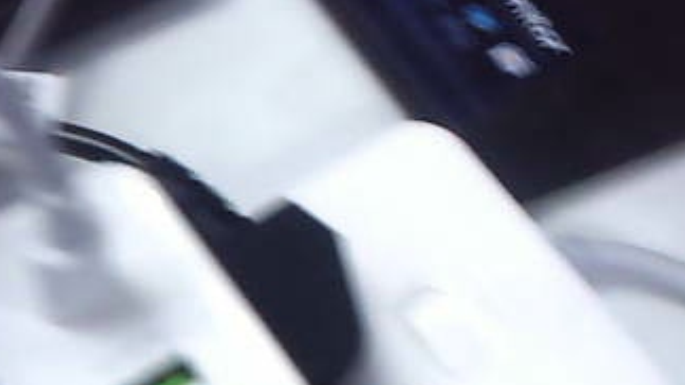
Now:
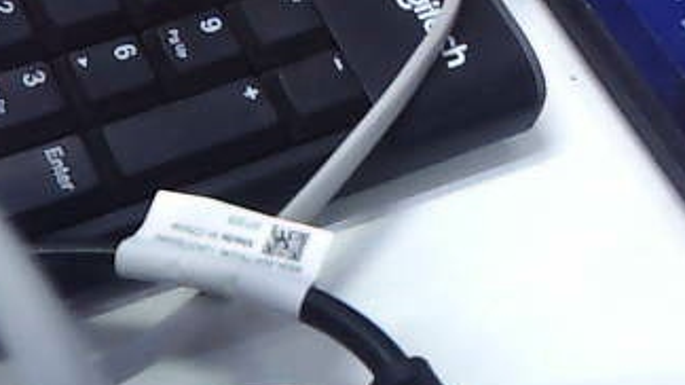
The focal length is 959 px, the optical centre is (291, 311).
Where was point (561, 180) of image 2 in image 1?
[235, 21]
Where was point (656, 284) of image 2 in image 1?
[318, 99]
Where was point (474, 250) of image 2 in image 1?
[166, 87]
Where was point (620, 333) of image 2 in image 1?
[291, 141]
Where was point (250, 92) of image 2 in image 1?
out of view
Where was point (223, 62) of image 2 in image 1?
out of view
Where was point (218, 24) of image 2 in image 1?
out of view
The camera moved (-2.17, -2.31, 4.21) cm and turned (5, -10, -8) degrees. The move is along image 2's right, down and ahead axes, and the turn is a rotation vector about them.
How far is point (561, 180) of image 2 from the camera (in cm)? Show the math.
In image 1: (235, 21)
Lens distortion: small
Corrected for the turn = (235, 21) rotated by (-5, 10, 8) degrees = (437, 115)
Parallax in x = 437 - 561 = -124 px
Pixels from centre = 437 - 291 = 146 px
Depth = (focal length · move right - pixels from centre · move ahead) / parallax = (959 · (-2.17) - 146 · 4.21) / (-124) = (-2081.03 - 614.66) / (-124) = -2695.69 / (-124) = 21.7 cm
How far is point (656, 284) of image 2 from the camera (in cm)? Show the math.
In image 1: (318, 99)
Lens distortion: small
Corrected for the turn = (318, 99) rotated by (-5, 10, 8) degrees = (510, 199)
Parallax in x = 510 - 656 = -146 px
Pixels from centre = 510 - 291 = 219 px
Depth = (focal length · move right - pixels from centre · move ahead) / parallax = (959 · (-2.17) - 219 · 4.21) / (-146) = (-2081.03 - 921.99) / (-146) = -3003.02 / (-146) = 20.6 cm
